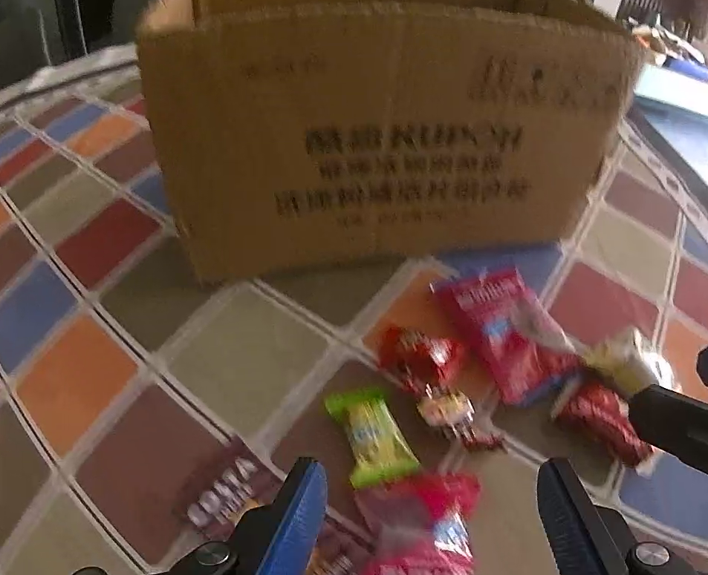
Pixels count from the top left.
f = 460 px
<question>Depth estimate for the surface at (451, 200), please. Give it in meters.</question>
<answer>0.233</answer>
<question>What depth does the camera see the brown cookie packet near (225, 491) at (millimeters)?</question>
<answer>174</answer>
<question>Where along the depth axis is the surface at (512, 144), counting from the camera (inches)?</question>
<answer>8.1</answer>
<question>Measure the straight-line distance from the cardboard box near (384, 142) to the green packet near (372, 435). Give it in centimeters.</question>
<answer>12.8</answer>
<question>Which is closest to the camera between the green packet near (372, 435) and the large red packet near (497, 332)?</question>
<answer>green packet</answer>
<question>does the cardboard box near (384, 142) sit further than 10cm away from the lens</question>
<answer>Yes.</answer>
